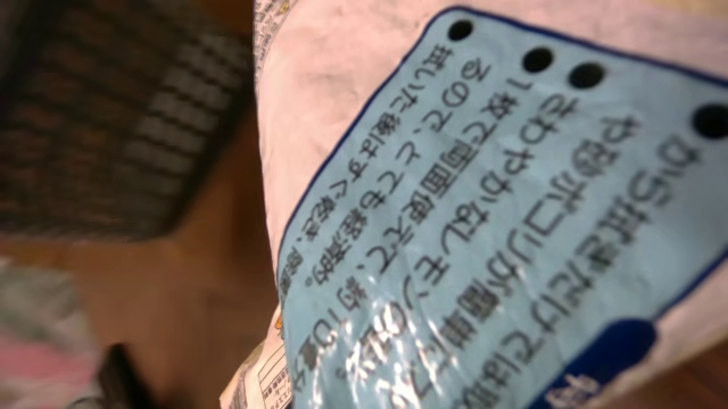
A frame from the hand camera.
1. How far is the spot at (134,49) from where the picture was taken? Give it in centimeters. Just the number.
41.9
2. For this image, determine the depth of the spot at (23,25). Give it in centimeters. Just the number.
34.3
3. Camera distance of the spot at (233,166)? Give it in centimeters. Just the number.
54.9
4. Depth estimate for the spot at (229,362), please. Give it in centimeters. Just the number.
44.2
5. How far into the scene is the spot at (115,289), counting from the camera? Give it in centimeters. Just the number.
66.0
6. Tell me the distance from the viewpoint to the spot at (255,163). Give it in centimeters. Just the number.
51.9
